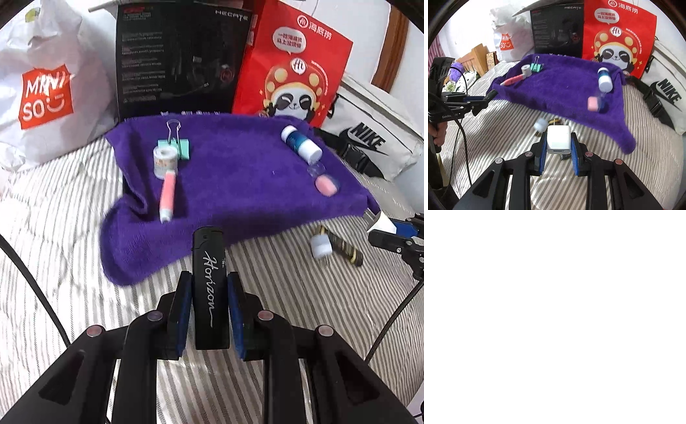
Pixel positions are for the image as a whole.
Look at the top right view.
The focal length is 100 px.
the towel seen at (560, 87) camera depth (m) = 0.25
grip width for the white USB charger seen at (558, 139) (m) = 0.03
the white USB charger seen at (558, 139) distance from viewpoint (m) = 0.10
